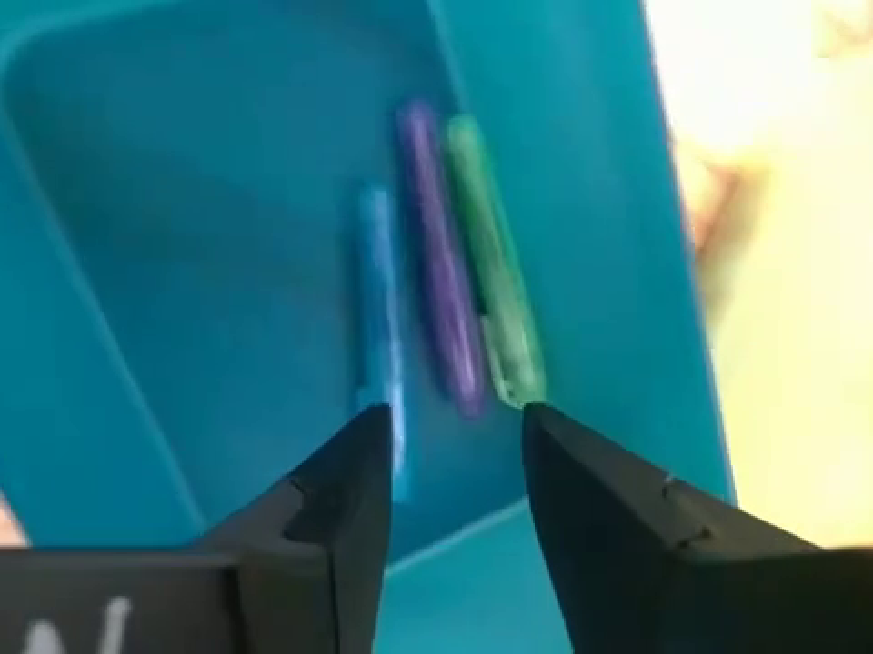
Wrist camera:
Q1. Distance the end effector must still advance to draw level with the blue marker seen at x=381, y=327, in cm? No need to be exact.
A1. 6 cm

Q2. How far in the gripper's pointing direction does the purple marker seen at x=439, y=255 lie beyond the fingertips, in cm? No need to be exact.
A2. 6 cm

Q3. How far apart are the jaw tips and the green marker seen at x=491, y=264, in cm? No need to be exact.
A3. 7 cm

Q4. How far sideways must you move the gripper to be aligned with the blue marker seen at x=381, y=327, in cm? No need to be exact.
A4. 2 cm left

